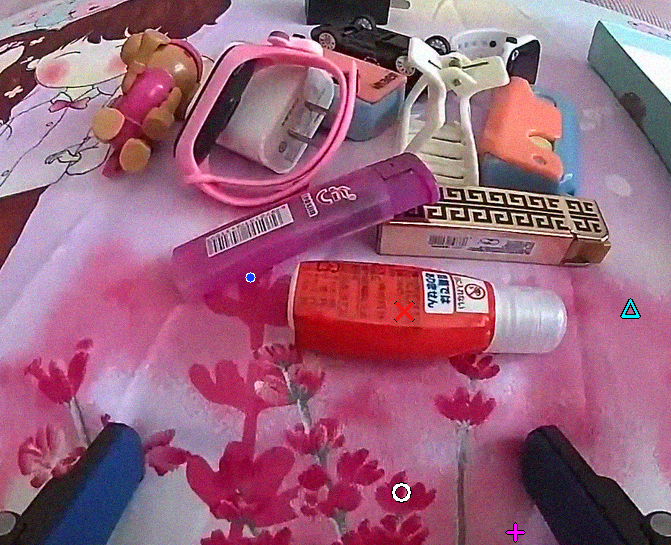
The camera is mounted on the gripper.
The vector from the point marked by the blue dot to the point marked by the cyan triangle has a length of 12.5 cm.
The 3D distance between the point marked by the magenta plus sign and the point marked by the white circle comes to 3.0 cm.
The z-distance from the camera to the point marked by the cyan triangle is 12.7 cm.
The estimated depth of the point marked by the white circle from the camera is 9.4 cm.
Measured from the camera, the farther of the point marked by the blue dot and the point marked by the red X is the point marked by the blue dot.
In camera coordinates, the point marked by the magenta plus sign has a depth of 8.6 cm.
